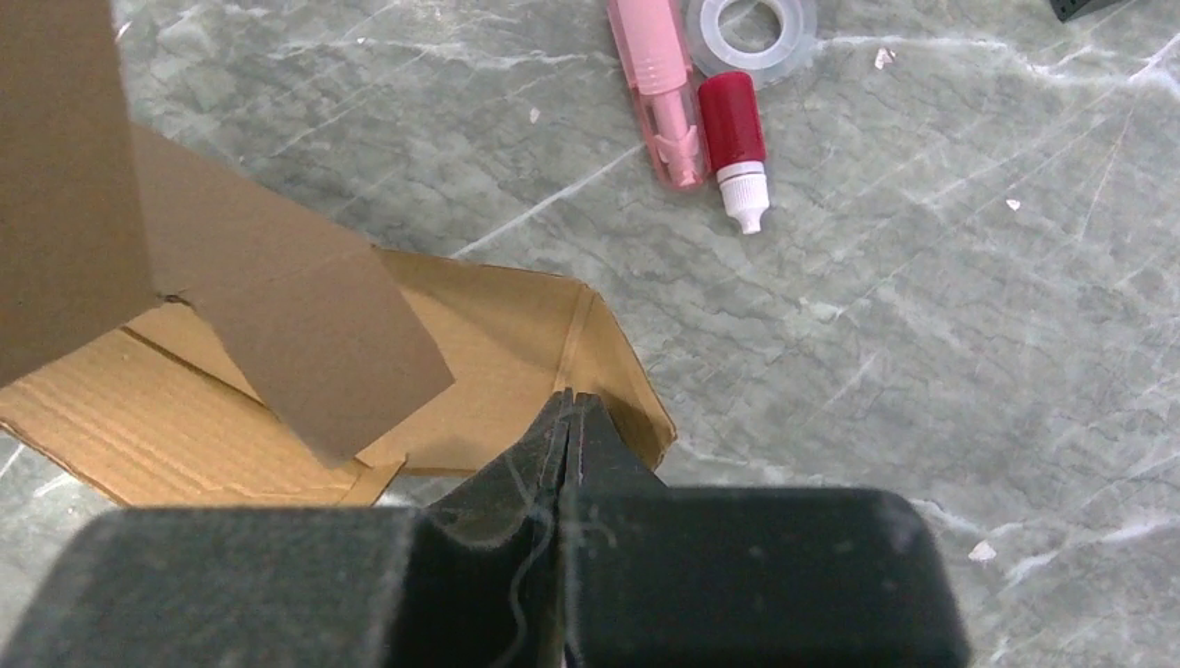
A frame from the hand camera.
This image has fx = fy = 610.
Which side of the cardboard at (387,354) do I nudge, left or right, so it ends up farther from the middle of the image?
Answer: Right.
Compared with the spot now at the image centre, does the cardboard at (387,354) slip out of the picture later or earlier when the camera turns right?
Answer: Earlier.
